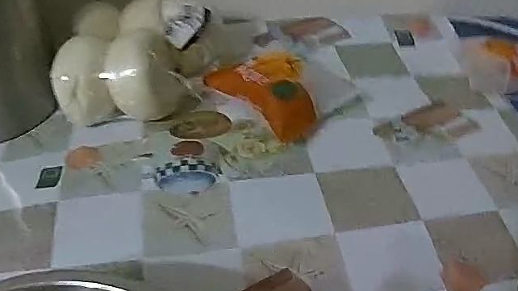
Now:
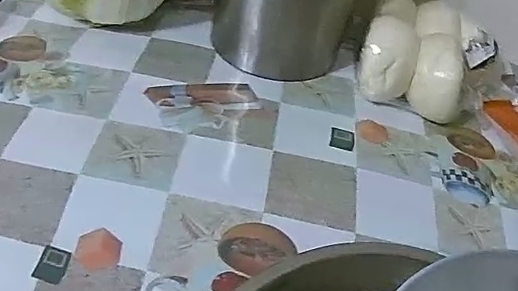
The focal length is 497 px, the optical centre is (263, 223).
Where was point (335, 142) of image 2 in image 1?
[42, 182]
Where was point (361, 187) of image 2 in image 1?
[61, 219]
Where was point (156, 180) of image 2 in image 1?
out of view
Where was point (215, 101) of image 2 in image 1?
out of view
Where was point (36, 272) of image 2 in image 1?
out of view
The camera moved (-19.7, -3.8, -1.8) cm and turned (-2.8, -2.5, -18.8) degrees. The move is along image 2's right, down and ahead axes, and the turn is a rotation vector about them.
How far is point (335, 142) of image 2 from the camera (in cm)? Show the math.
In image 1: (42, 182)
Lens distortion: too large to triangulate
Estimated depth ~ 39.5 cm
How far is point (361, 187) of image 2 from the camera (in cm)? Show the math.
In image 1: (61, 219)
Lens distortion: too large to triangulate
Estimated depth ~ 37.0 cm
